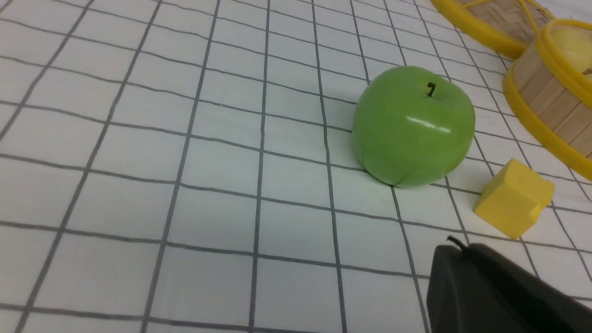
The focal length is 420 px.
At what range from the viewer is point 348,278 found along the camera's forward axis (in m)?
0.231

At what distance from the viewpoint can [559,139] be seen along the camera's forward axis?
0.384 metres

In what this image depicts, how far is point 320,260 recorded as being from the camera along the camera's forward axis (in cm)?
23.4

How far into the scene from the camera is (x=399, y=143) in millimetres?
254

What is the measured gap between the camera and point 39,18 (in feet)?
0.988

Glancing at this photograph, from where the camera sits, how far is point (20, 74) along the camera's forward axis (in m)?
0.260

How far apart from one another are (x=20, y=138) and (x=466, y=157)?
1.023 feet

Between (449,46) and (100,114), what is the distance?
1.285 ft

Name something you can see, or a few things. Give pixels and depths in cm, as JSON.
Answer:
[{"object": "steamer basket", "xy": [550, 97], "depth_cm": 38.7}, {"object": "yellow cube", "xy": [514, 197], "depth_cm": 27.7}]

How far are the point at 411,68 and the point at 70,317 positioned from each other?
23.4 centimetres

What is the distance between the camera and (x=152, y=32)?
1.086ft

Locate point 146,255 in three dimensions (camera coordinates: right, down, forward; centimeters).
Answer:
(-7.4, 4.1, 20.5)

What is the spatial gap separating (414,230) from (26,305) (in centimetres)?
21.3

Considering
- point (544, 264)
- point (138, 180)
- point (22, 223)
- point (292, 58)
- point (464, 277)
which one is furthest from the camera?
point (292, 58)

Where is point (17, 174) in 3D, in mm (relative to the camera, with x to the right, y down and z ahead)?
(-143, 1, 214)

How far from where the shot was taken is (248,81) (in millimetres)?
325

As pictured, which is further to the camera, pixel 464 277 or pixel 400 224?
pixel 400 224

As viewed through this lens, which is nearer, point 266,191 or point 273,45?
point 266,191
